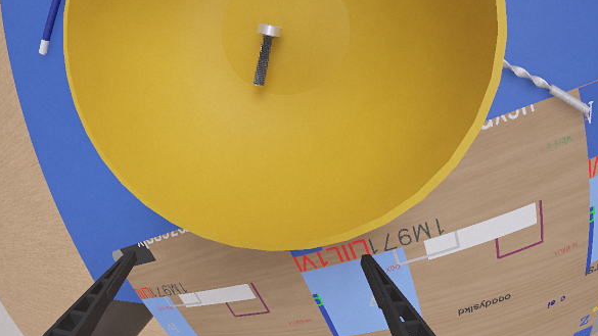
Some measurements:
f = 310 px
Query: Given the gripper's current pointing direction, how far ahead of the fingertips is the bowl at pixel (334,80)?
[A] 3.3 cm
[B] 6.1 cm
Result: A
Query: gripper pushed 1.9 cm where it points... still short of the bolt?
[A] Yes
[B] No
Result: A
Query: Find the left/right offset of the bolt relative to the tips of the gripper. In cm, please.
Result: Right 0.8 cm.
Query: Sideways, where's the bowl compared to the fingertips?
[A] right 4.1 cm
[B] left 4.1 cm
Result: A
